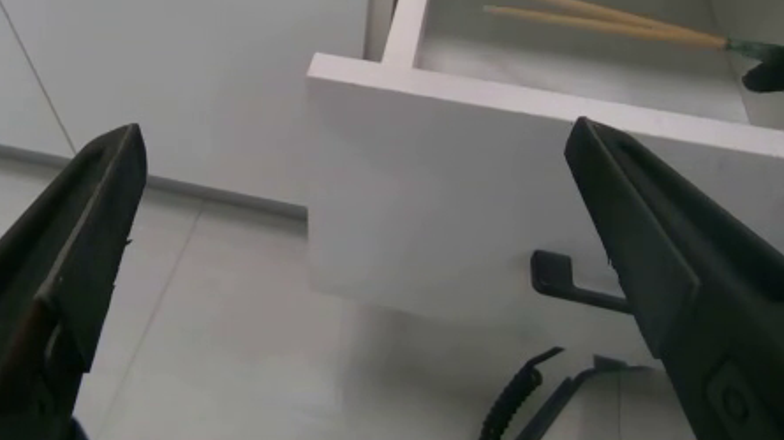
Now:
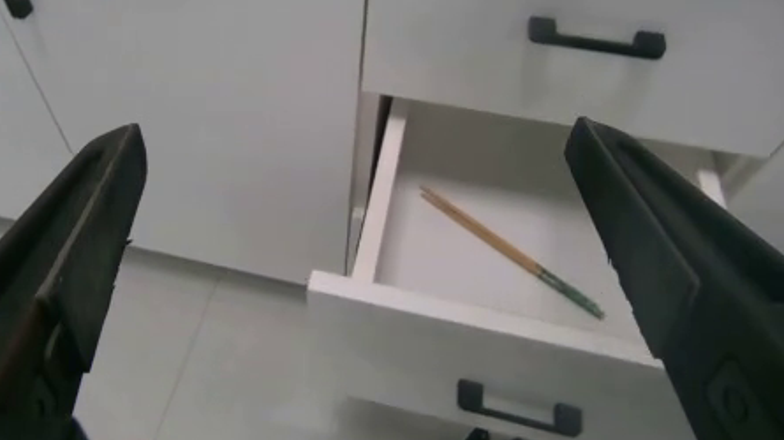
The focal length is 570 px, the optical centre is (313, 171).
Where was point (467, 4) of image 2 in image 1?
out of view
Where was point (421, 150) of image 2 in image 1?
[454, 14]
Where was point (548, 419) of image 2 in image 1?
hidden
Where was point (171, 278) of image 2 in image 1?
[145, 210]
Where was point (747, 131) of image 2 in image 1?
out of view
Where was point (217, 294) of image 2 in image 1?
[199, 227]
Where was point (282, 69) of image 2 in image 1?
out of view
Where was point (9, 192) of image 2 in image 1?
out of view
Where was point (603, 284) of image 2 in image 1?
hidden
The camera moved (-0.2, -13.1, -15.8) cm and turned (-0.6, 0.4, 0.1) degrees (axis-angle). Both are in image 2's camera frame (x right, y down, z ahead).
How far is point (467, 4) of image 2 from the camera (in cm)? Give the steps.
In image 1: out of view, so can't triangulate
Depth by eye ≈ 42.0 cm
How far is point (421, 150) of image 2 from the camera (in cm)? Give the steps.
In image 1: (454, 14)
Lens distortion: small
Corrected for the turn = (454, 14) rotated by (0.6, -0.4, -0.1) degrees = (450, 8)
Disparity in y = 8 - 150 = -142 px
Pixels from centre = 8 - 171 = -163 px
Depth = (focal length · move down - pixels from centre · move ahead) / disparity = (570 · (-13.1) - (-163) · (-15.8)) / (-142) = (-7467 - 2575.4) / (-142) = -10042.4 / (-142) = 70.7 cm
